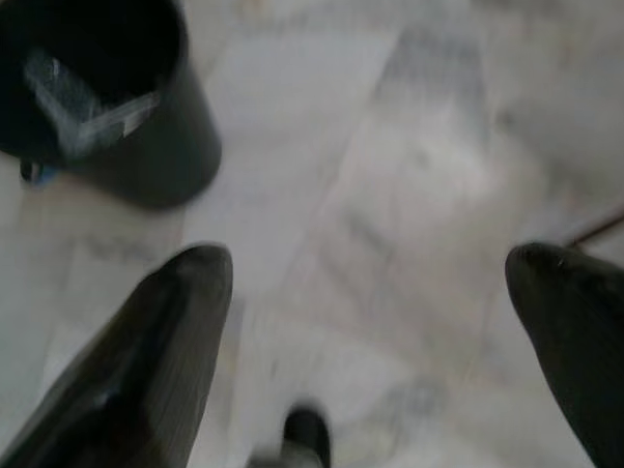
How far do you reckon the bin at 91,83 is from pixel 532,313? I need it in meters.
0.780 meters
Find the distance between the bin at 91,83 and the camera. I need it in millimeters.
694 millimeters
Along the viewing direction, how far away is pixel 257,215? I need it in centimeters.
75.0 centimeters
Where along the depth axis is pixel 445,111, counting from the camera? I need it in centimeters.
79.9 centimeters
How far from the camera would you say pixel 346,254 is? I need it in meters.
0.728 meters
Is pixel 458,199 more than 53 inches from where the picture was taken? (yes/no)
no
